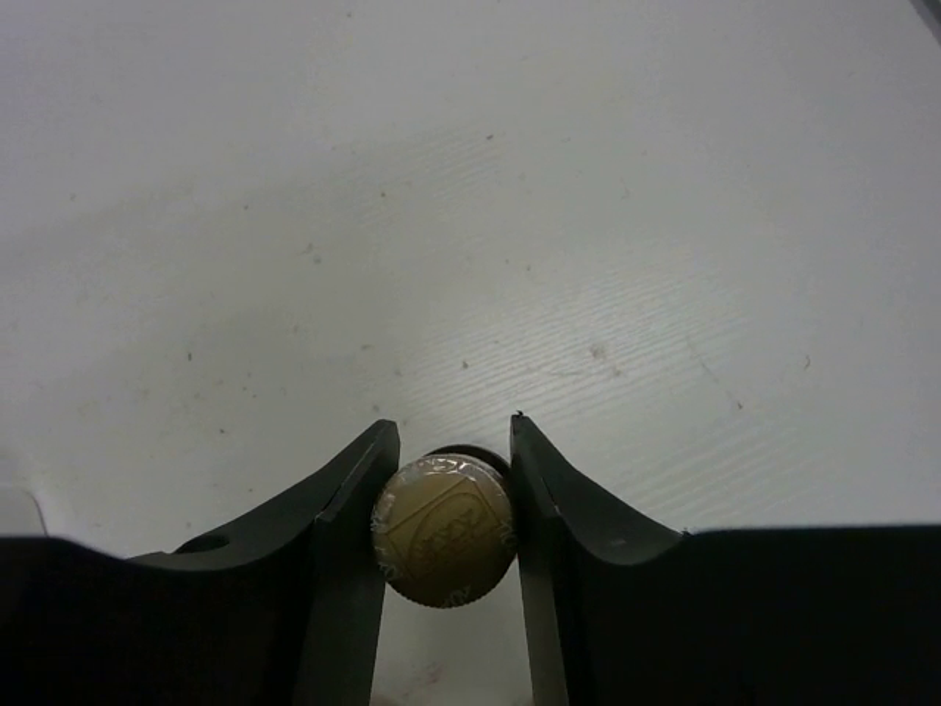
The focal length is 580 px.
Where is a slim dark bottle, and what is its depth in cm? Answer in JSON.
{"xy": [440, 530], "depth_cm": 10.3}
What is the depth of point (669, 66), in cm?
29.8
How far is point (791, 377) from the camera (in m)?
0.26
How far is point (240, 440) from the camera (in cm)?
26.7
